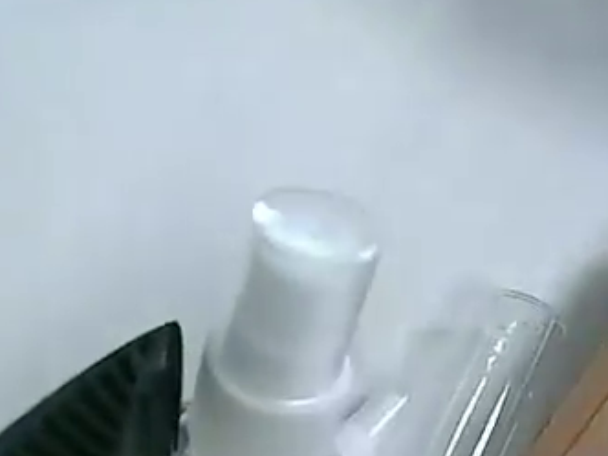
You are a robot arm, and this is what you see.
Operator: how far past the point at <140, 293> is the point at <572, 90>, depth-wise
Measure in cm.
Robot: 6.3 cm
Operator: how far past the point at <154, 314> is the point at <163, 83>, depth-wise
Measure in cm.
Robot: 10.5 cm
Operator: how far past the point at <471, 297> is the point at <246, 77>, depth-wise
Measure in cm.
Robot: 10.8 cm
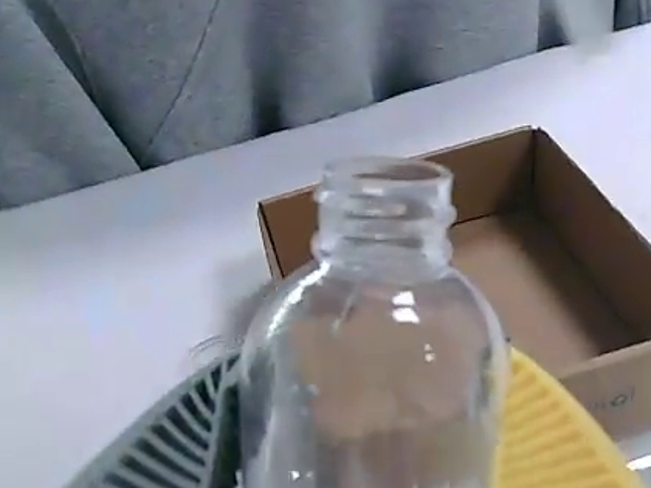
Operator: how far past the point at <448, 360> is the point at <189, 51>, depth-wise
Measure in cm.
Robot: 42.8 cm
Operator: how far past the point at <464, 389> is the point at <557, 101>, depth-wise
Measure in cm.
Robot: 46.4 cm
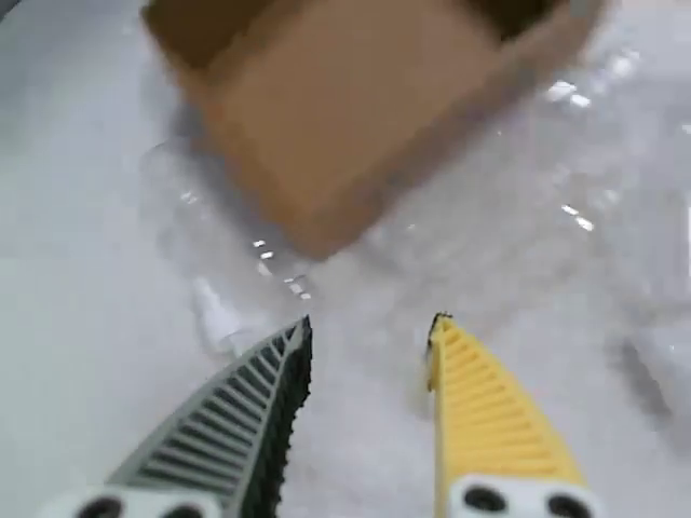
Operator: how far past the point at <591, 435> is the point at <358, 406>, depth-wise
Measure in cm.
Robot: 3.7 cm
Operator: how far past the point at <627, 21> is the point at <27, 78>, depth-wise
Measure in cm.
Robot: 15.2 cm
